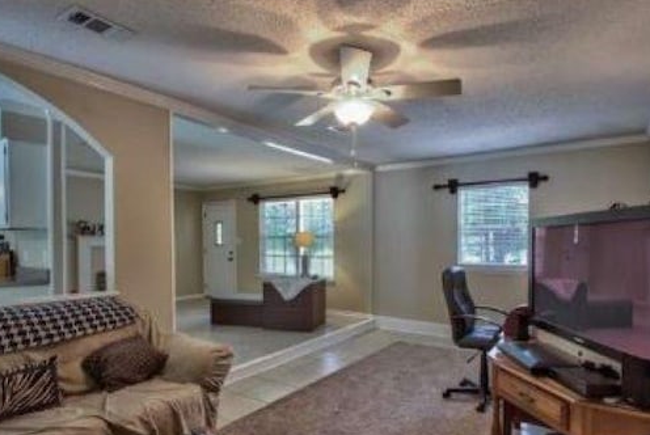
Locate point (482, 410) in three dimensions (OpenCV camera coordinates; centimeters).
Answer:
(115, 140, 306)

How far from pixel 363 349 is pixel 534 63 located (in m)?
3.39

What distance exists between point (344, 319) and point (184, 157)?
3.05 metres

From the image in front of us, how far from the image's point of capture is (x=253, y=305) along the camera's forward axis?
572 cm

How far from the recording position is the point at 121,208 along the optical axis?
9.80ft

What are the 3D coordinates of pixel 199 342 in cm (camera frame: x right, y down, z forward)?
(-76, 76, 264)

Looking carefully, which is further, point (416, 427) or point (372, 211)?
point (372, 211)

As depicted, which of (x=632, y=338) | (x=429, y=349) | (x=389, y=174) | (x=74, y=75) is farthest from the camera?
(x=389, y=174)

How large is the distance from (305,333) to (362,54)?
3741 millimetres

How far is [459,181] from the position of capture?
540cm

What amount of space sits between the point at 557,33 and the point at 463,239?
135 inches

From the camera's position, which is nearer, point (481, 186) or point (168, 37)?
point (168, 37)

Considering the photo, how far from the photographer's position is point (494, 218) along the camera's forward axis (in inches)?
203

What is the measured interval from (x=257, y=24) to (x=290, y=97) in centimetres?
108

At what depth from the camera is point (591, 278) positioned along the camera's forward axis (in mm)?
1807

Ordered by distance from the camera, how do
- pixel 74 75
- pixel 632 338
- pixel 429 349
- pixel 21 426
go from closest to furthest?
pixel 632 338, pixel 21 426, pixel 74 75, pixel 429 349

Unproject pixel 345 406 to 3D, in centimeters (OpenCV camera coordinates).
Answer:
(15, 140, 315)

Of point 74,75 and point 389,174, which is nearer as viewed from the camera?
point 74,75

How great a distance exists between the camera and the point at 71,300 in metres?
2.67

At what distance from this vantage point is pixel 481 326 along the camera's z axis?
3.73 metres

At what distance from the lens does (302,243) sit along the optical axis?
656 centimetres

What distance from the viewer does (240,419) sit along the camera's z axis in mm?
2956

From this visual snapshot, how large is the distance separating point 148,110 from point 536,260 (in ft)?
9.03
